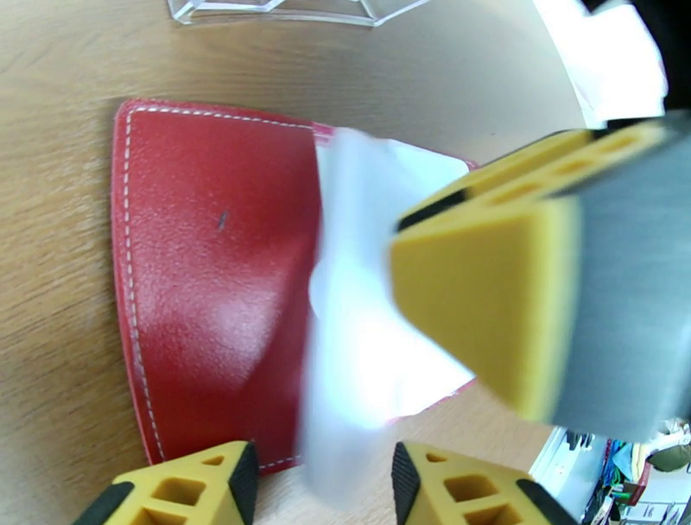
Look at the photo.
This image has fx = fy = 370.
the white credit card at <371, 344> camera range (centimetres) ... 11.2
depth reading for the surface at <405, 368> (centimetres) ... 12.2
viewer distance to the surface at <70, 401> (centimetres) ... 6.5
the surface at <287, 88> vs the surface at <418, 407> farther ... surface at <418, 407>
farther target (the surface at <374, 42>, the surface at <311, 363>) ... surface at <374, 42>
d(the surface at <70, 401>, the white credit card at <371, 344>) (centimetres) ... 8.9
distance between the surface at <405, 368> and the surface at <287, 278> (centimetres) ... 5.4
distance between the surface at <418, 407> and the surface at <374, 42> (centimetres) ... 15.1
